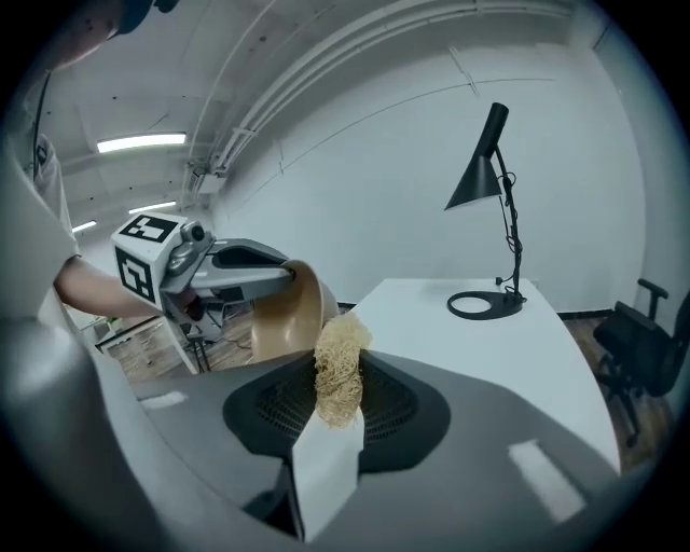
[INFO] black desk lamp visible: yes
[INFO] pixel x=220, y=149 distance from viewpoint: 2.2 m
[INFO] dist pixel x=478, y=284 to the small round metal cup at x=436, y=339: no small round metal cup in this image
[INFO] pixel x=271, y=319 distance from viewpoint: 0.2 m
